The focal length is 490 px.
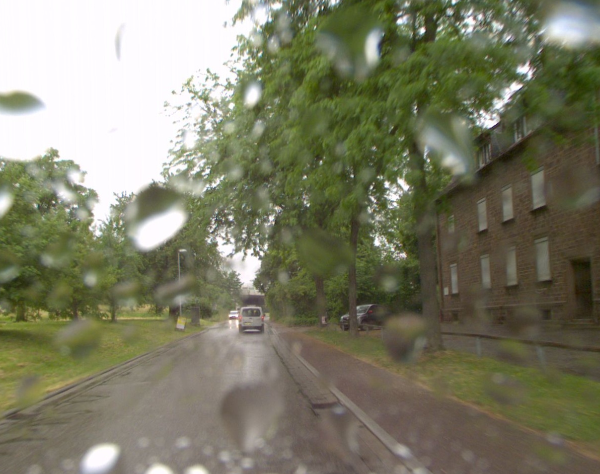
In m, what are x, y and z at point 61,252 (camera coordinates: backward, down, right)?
(-14.56, 0.46, -7.51)

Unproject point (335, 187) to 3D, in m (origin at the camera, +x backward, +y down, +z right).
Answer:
(-9.38, -0.85, 0.59)

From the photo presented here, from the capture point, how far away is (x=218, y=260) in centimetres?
4574

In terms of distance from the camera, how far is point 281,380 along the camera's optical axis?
987cm

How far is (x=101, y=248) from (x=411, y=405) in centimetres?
2563

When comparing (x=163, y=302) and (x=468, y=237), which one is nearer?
(x=468, y=237)

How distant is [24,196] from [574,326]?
65.7 feet

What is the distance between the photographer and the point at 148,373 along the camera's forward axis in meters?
11.6

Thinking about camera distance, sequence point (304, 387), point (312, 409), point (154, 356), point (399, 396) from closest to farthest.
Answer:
1. point (312, 409)
2. point (399, 396)
3. point (304, 387)
4. point (154, 356)

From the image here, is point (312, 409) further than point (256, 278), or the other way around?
point (256, 278)

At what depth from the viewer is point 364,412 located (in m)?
6.73

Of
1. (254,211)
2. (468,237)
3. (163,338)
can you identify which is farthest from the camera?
(468,237)

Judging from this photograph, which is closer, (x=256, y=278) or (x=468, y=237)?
(x=468, y=237)

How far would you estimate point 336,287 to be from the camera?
40645 millimetres

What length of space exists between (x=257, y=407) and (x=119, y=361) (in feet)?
30.0

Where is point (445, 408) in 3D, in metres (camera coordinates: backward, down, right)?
(-6.77, 2.35, 1.97)

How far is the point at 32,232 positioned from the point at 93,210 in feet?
74.3

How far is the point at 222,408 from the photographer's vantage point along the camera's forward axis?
276 inches

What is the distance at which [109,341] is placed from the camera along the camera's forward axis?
62.8 ft

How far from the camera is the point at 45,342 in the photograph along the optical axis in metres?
14.7

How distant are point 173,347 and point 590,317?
1658 cm

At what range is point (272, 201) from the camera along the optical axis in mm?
18278

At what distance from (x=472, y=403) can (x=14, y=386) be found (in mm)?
8847
